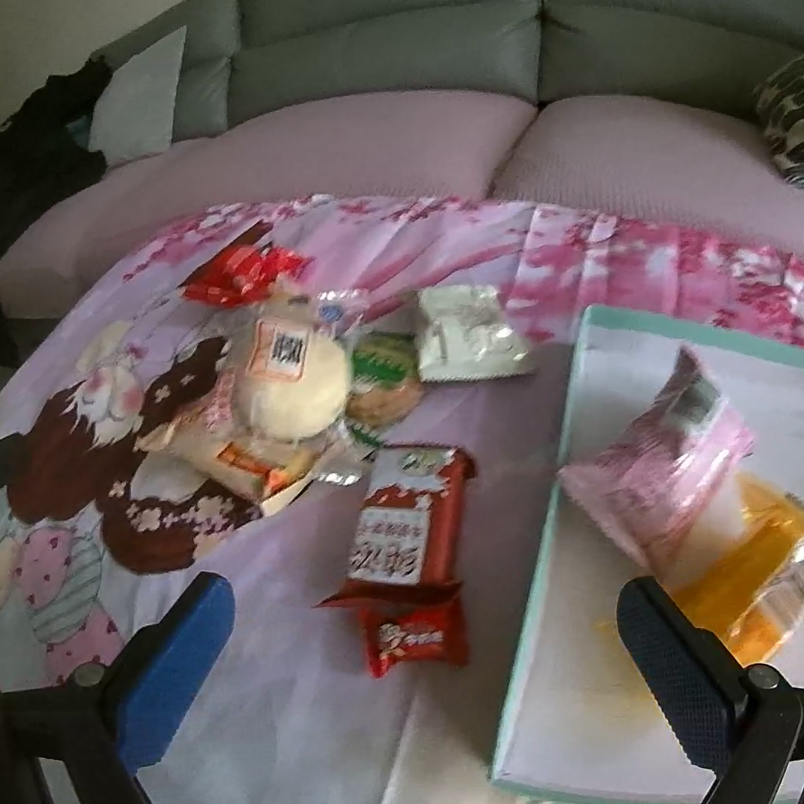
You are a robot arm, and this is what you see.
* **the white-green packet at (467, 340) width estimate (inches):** 2.1
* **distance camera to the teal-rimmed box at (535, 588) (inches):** 6.1
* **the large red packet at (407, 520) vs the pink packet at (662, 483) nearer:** pink packet
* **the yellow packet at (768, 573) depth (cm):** 11.9
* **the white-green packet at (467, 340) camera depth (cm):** 24.3
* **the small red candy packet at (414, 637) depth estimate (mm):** 167
